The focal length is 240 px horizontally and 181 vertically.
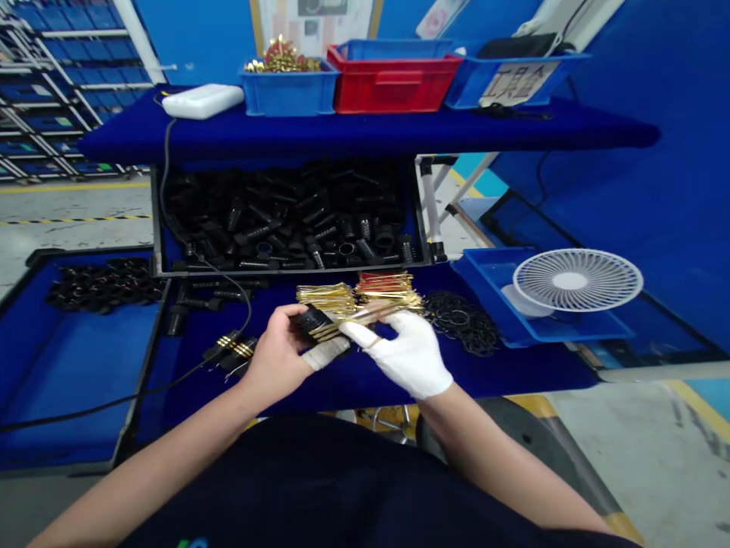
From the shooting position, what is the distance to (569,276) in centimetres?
54.4

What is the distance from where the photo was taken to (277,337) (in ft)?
0.81

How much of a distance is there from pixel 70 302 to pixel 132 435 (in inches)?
20.47

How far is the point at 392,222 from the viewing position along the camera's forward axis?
0.62 metres

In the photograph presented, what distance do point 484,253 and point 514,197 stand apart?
0.935 ft

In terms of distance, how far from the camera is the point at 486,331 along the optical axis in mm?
590

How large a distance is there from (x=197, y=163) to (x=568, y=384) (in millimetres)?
1033

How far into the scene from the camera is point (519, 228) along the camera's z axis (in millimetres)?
785

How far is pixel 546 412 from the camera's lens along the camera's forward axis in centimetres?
157.6

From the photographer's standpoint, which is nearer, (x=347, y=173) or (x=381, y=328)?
(x=381, y=328)

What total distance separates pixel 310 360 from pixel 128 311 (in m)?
0.74

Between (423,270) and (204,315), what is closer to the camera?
(204,315)

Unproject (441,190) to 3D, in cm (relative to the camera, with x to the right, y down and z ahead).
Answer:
(78.7, -120.9, 290.7)

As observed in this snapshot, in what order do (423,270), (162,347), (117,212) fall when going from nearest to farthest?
(162,347), (423,270), (117,212)

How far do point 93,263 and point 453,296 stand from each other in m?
1.06

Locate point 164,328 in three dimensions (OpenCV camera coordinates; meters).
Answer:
(-0.450, 0.166, 0.442)

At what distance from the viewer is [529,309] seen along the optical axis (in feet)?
2.17

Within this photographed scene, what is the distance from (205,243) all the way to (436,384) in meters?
0.55

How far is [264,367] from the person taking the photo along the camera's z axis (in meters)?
0.23

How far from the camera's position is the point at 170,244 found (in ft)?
1.46

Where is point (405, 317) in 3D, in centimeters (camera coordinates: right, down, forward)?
(3.7, 6.0, 26.3)

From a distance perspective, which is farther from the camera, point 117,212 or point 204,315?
point 117,212

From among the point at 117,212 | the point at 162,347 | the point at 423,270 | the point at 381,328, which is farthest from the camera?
the point at 117,212
